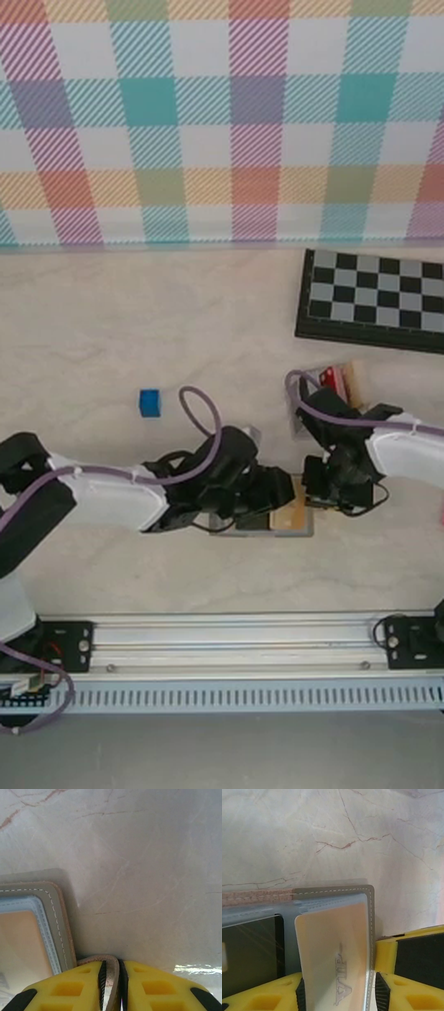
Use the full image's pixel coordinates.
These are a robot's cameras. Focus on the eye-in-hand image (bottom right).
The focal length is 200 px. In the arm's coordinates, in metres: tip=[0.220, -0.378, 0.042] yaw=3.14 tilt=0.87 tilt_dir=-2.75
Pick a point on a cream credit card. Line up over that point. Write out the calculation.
Cream credit card: at (335, 973)
Going straight down, the gripper lands at: (332, 977)
Offset right in the image ≈ 0.003 m
Offset up in the image ≈ 0.001 m
Image right, in the arm's axes = (cos(yaw), sin(yaw)) = (cos(3.14), sin(3.14)) = (-1.000, 0.002)
Image up, in the arm's axes = (-sin(yaw), cos(yaw)) = (-0.002, -1.000)
Move = offset right × image right + offset up × image up = 0.003 × (-1.000, 0.002) + 0.001 × (-0.002, -1.000) = (-0.003, -0.001) m
New position = tip + move = (0.220, -0.378) + (-0.003, -0.001) = (0.217, -0.379) m
Length of the move = √((-0.003)² + (-0.001)²) = 0.003 m
Lined up before moving (within 0.02 m)? 0.003 < 0.02, so yes
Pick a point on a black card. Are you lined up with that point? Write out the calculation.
Black card: at (230, 963)
Going straight down, the gripper lands at: (332, 977)
Offset right in the image ≈ -0.041 m
Offset up in the image ≈ 0.018 m
Image right, in the arm's axes = (cos(yaw), sin(yaw)) = (cos(3.14), sin(3.14)) = (-1.000, 0.002)
Image up, in the arm's axes = (-sin(yaw), cos(yaw)) = (-0.002, -1.000)
Move = offset right × image right + offset up × image up = -0.041 × (-1.000, 0.002) + 0.018 × (-0.002, -1.000) = (0.041, -0.018) m
New position = tip + move = (0.220, -0.378) + (0.041, -0.018) = (0.261, -0.396) m
Length of the move = √(0.041² + (-0.018)²) = 0.045 m
Lined up (within 0.02 m)? 0.045 ≥ 0.02, so no
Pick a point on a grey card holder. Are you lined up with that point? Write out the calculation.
Grey card holder: at (330, 892)
Going straight down, the gripper lands at: (332, 977)
Offset right in the image ≈ 0.014 m
Offset up in the image ≈ 0.041 m
Image right, in the arm's axes = (cos(yaw), sin(yaw)) = (cos(3.14), sin(3.14)) = (-1.000, 0.002)
Image up, in the arm's axes = (-sin(yaw), cos(yaw)) = (-0.002, -1.000)
Move = offset right × image right + offset up × image up = 0.014 × (-1.000, 0.002) + 0.041 × (-0.002, -1.000) = (-0.014, -0.041) m
New position = tip + move = (0.220, -0.378) + (-0.014, -0.041) = (0.206, -0.419) m
Length of the move = √((-0.014)² + (-0.041)²) = 0.043 m
Lined up (within 0.02 m)? 0.043 ≥ 0.02, so no
